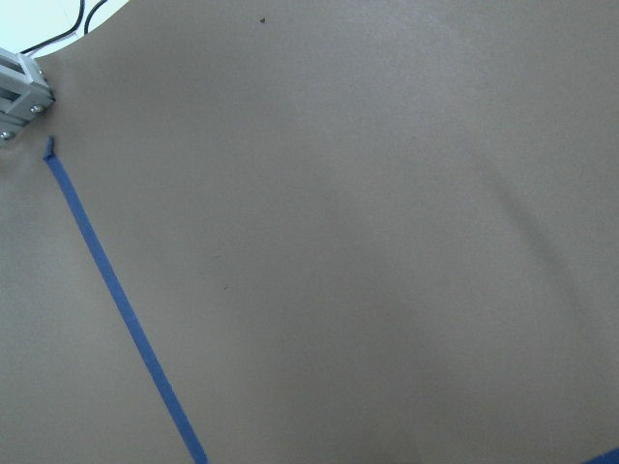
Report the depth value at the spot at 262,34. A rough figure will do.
12 inches

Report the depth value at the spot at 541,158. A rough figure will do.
10 inches

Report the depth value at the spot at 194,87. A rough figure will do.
12 inches

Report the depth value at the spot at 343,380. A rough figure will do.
11 inches

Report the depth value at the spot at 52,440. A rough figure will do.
13 inches

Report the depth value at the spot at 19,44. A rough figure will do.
19 inches

